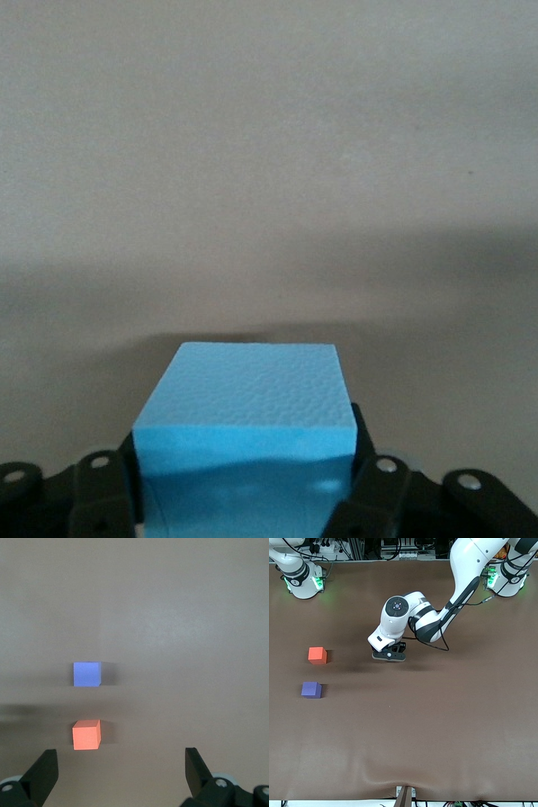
> How far off is the blue block located at x=246, y=433 from the hand's fingertips (centimetres)? Digits only.
4.9
